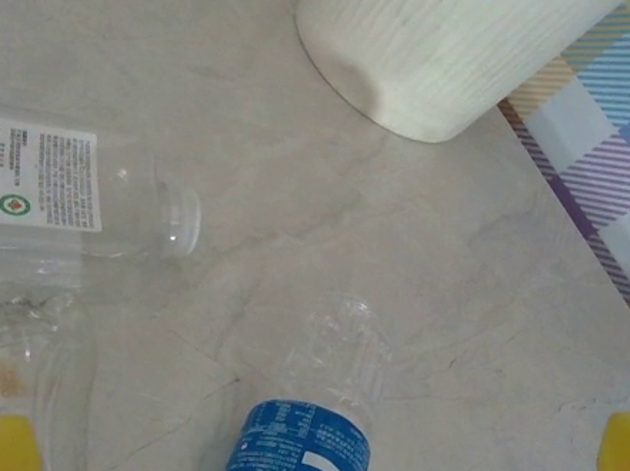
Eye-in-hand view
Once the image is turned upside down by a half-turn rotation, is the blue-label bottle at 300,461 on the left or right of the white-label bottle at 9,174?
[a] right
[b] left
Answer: b
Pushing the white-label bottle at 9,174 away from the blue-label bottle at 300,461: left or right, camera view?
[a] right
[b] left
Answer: b
